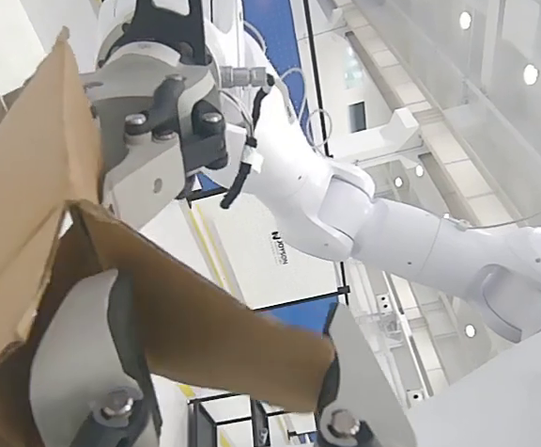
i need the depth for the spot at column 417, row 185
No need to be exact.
I'd say 626 centimeters.
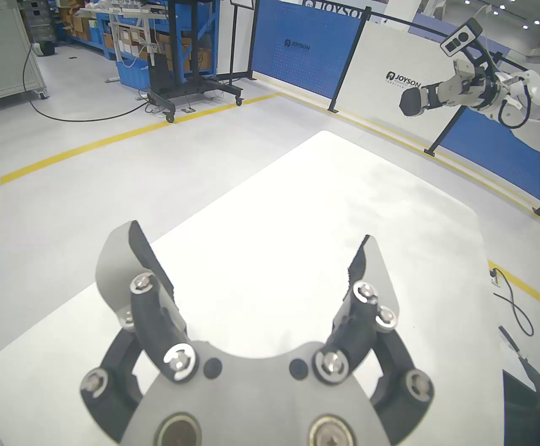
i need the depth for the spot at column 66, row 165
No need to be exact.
I'd say 129 centimeters.
